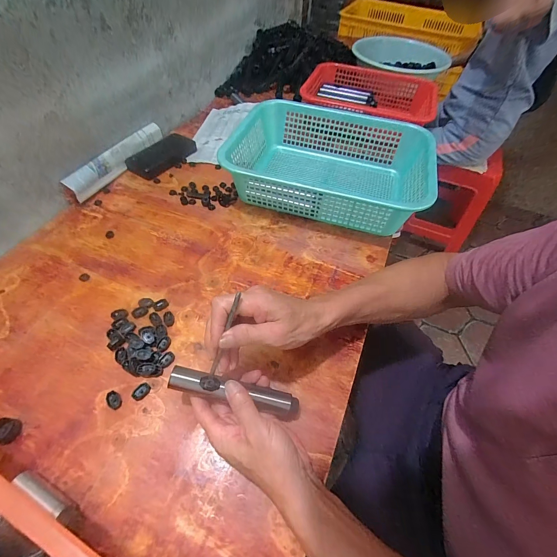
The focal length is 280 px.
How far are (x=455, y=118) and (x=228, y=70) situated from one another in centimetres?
73.9

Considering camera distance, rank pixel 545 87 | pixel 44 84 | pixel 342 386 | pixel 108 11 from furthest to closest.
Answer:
pixel 545 87 → pixel 108 11 → pixel 44 84 → pixel 342 386

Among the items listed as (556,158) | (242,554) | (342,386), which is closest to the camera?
(242,554)

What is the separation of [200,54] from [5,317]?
2.346 feet

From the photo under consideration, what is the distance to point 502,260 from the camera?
314 millimetres

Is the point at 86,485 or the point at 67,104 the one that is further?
the point at 67,104

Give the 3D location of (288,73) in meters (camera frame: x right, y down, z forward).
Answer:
(0.031, -0.637, 0.881)

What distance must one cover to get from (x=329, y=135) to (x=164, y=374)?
600 millimetres

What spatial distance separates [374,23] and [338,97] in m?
0.48

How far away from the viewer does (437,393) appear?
17.99 inches

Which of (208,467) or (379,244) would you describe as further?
(379,244)

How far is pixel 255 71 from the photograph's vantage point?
0.86 meters

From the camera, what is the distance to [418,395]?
0.47 metres

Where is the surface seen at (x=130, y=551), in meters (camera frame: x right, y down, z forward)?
(-0.145, 0.268, 0.278)

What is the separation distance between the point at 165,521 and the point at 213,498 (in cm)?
5.0

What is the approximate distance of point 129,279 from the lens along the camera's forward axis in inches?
18.24

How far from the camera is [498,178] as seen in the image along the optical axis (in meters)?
1.04

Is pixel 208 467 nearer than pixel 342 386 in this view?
Yes

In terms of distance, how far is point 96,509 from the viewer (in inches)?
11.62

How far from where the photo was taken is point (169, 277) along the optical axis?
1.534 feet

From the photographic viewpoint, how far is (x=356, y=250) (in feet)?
1.71

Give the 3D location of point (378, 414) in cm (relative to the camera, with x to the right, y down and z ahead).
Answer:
(17.3, 23.5, 49.0)

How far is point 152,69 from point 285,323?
2.114 ft
